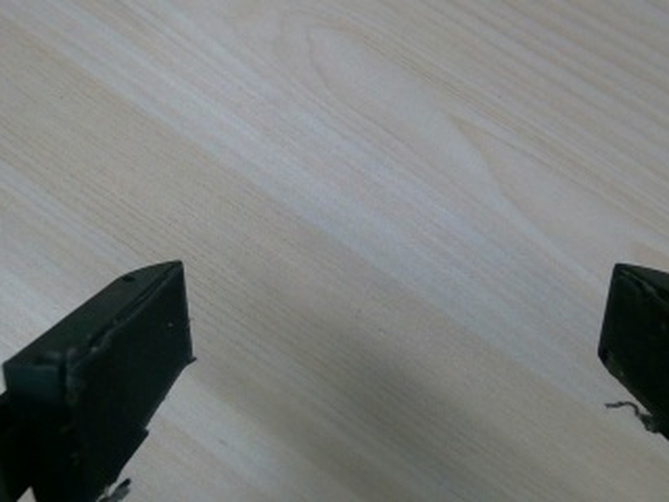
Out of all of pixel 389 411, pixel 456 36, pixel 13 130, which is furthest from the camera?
pixel 456 36

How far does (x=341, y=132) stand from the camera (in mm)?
177

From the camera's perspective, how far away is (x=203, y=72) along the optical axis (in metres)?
0.182

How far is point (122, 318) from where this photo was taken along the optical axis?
0.071m

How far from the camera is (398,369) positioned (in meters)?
0.154

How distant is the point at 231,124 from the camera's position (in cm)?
17.6

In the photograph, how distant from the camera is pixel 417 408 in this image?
0.151m

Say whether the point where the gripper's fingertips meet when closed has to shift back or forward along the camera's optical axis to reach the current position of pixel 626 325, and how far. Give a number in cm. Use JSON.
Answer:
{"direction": "back", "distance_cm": 2.8}

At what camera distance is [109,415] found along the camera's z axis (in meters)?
0.068

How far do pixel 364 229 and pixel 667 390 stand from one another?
0.354ft

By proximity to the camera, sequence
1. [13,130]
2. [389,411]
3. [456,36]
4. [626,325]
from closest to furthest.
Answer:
[626,325]
[389,411]
[13,130]
[456,36]

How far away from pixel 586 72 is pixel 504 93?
4.0cm

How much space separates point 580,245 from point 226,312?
133 mm

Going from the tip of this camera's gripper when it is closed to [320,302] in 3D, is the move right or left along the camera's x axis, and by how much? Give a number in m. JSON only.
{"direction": "left", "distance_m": 0.018}

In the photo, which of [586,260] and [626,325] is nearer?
[626,325]

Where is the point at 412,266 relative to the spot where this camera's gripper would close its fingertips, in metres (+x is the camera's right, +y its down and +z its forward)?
(0.015, -0.001, 0.052)

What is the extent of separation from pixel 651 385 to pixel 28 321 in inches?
6.85

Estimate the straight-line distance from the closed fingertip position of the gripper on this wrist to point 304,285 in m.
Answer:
0.054

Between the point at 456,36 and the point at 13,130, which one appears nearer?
the point at 13,130

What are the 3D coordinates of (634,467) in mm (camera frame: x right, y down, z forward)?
(101, 73, 148)

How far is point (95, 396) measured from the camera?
6.4cm

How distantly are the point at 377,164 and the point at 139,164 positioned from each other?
0.088m

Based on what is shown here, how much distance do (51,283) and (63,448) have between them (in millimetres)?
114

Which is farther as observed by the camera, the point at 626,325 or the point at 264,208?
the point at 264,208

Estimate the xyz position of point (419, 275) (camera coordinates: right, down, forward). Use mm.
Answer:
(31, 9, 163)

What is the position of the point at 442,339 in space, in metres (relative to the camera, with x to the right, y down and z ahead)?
(0.038, 0.031, 0.157)

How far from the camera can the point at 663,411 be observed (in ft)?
0.245
